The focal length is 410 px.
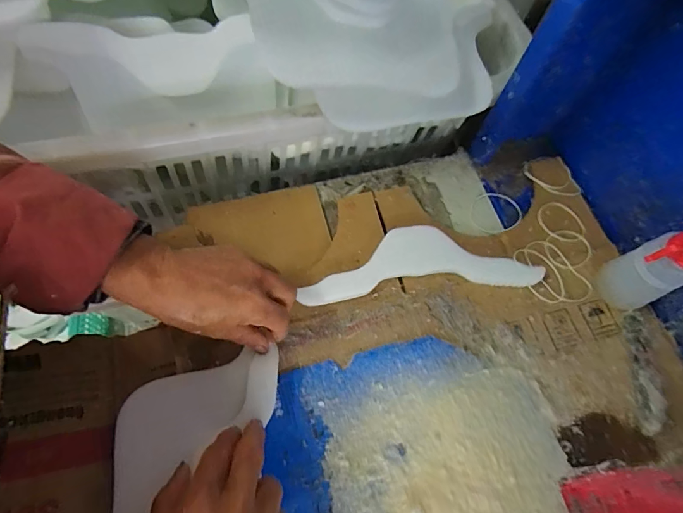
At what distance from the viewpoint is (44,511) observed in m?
0.318

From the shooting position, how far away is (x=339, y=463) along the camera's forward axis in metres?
0.363

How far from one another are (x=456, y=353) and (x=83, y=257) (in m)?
0.336

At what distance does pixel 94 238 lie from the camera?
0.278m

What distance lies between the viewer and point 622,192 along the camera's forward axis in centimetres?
47.7

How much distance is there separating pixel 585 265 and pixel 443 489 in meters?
0.284

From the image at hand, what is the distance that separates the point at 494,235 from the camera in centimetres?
47.2

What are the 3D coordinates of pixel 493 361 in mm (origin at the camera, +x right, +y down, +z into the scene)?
(149, 103, 411)

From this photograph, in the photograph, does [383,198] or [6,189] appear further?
[383,198]

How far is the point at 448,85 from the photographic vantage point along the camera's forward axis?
1.282 ft

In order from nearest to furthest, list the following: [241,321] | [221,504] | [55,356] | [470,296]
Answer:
[221,504] → [241,321] → [55,356] → [470,296]

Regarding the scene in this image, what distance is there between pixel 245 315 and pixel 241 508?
13.1 centimetres

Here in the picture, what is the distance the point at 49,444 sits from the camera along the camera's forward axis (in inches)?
13.33

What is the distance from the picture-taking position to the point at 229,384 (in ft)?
1.236

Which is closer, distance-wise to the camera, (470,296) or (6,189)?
(6,189)

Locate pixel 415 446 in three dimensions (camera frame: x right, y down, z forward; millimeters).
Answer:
(65, 170, 370)

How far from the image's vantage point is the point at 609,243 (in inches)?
19.18

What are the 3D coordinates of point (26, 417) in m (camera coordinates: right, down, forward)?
(-0.269, 0.137, 0.336)

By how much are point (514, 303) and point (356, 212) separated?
193 millimetres

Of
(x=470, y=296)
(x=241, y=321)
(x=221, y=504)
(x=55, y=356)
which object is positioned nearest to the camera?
(x=221, y=504)

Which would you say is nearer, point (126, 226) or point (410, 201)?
point (126, 226)

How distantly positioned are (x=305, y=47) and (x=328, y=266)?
0.221 meters

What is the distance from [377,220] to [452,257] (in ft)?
0.298
